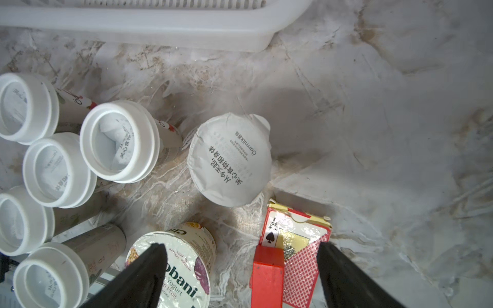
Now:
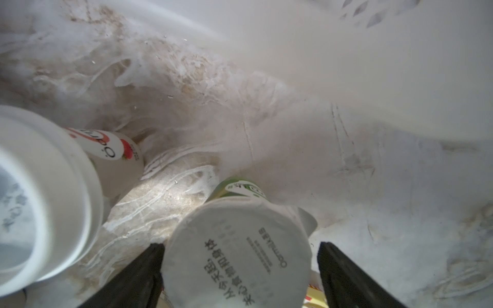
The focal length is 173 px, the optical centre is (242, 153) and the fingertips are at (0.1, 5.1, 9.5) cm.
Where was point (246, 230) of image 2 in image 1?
[228, 135]
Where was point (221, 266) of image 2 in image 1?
[220, 161]
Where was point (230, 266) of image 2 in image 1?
[224, 161]
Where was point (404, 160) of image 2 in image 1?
[368, 92]
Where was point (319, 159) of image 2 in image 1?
[296, 109]
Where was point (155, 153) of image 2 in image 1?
[187, 131]
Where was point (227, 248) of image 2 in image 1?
[221, 150]
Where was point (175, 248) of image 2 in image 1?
[194, 156]
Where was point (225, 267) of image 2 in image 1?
[222, 162]
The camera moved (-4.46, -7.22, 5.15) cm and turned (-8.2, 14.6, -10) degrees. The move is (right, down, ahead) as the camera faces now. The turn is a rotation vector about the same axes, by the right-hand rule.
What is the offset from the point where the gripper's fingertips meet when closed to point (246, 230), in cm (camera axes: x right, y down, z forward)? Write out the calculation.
In image 1: (228, 135)
Lens distortion: small
With the camera's turn undone = (228, 135) rotated by (8.2, -14.6, 10) degrees = (187, 101)
Shift in y = 101 - 230 = -129 px
Pixels from centre = 101 - 153 = -52 px
Depth = (focal length · move down - pixels from centre · move ahead) / shift = (173 · (-7.22) - (-52) · 5.15) / (-129) = (-1249.06 - (-267.8)) / (-129) = -981.26 / (-129) = 7.6 cm
Right of the camera ≈ 0.2 cm
Down from the camera ≈ 3.2 cm
From the fingertips = (right, down, depth) - fingertips = (0.2, 3.2, 7.6) - (0.1, 5.1, 9.5) = (0.1, -1.9, -1.9) cm
Between the fingers? no
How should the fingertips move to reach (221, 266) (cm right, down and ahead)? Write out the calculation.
In image 1: (220, 161)
Lens distortion: small
With the camera's turn undone = (220, 161) rotated by (8.2, -14.6, 10) degrees = (174, 128)
Shift in y = 128 - 266 = -138 px
Pixels from centre = 128 - 153 = -25 px
Depth = (focal length · move down - pixels from centre · move ahead) / shift = (173 · (-7.22) - (-25) · 5.15) / (-138) = (-1249.06 - (-128.75)) / (-138) = -1120.31 / (-138) = 8.1 cm
Right of the camera ≈ -1.0 cm
Down from the camera ≈ 4.9 cm
From the fingertips = (right, down, depth) - fingertips = (-1.0, 4.9, 8.1) - (0.1, 5.1, 9.5) = (-1.1, -0.2, -1.4) cm
Between the fingers? yes
